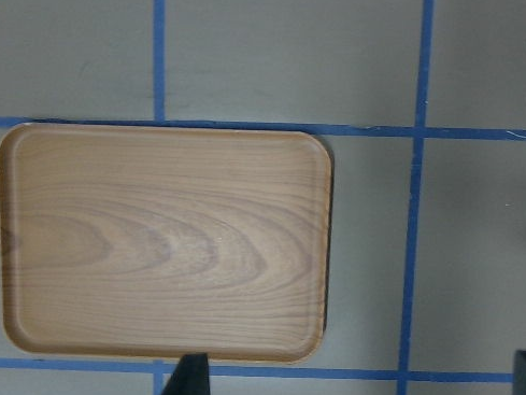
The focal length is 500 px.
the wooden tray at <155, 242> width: 0.31 m
